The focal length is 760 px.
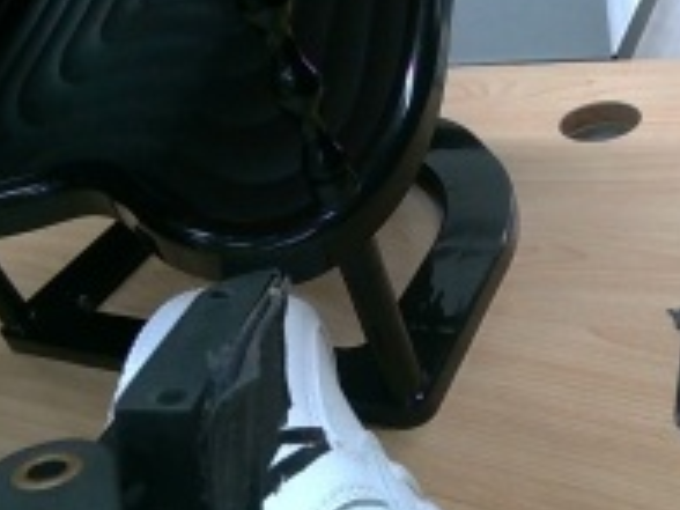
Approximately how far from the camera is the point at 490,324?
342mm

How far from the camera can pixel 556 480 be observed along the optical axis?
0.267 m

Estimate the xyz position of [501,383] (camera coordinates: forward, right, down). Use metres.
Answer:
(0.311, 0.069, 0.054)

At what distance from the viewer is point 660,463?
10.16 inches

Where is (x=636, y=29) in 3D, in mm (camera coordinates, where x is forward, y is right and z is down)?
(1895, 769, -583)

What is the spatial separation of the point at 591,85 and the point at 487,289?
216 mm

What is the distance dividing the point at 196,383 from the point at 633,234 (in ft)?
1.067

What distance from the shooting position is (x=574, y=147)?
0.440 m

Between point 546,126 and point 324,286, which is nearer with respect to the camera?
point 324,286

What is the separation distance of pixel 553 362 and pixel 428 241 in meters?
0.116

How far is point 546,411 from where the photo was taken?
29.3cm

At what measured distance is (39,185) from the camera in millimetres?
336

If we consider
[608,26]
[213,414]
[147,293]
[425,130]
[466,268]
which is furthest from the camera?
[608,26]

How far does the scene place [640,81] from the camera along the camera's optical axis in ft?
1.564

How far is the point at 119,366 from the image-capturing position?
1.303ft

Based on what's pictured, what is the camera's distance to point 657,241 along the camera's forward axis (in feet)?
1.152

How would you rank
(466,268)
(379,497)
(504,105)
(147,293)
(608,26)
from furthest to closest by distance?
(608,26) → (504,105) → (147,293) → (466,268) → (379,497)

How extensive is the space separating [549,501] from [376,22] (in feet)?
0.623

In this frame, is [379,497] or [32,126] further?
[32,126]

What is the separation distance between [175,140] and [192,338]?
0.790 ft

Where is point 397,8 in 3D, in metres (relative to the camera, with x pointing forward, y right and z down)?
(0.291, 0.023, -0.094)
